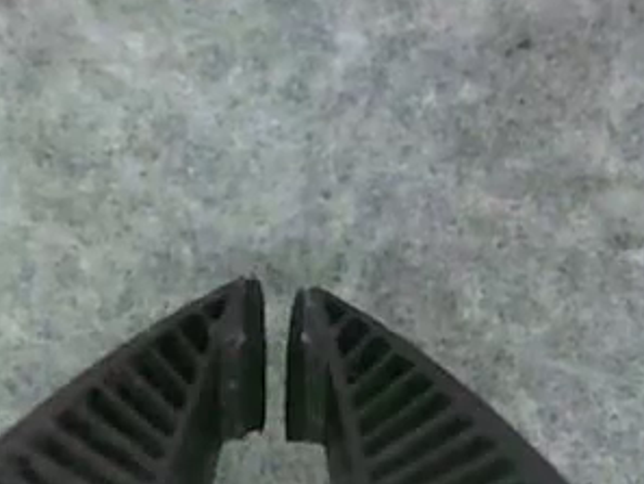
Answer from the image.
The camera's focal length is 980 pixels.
The camera is separated from the surface at 595,404 by 15.3 cm.
The camera is separated from the surface at 27,465 by 9.6 cm.
The camera is separated from the surface at 391,33 by 14.0 cm.
The camera is separated from the surface at 267,94 by 13.6 cm.
The camera is separated from the surface at 335,257 by 14.0 cm.
